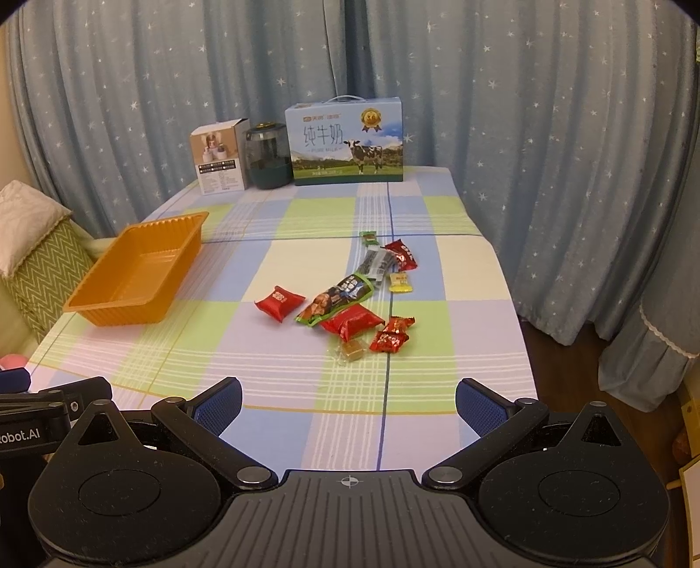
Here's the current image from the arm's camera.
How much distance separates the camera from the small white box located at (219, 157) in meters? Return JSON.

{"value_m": 0.740}

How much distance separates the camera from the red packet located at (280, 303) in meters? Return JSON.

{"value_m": 0.416}

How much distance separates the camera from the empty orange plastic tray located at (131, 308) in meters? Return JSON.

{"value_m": 0.397}

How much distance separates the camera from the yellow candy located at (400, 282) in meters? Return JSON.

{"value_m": 0.451}

